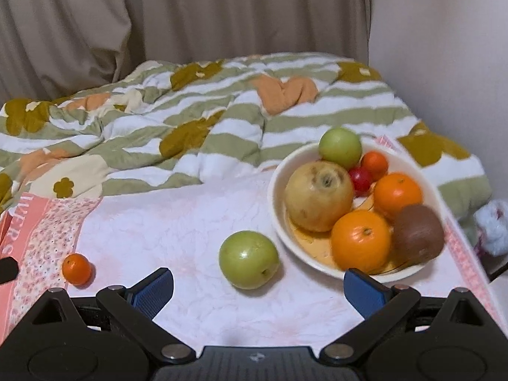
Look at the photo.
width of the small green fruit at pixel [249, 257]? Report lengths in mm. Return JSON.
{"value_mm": 53}
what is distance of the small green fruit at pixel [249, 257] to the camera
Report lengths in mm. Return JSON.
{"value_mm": 234}
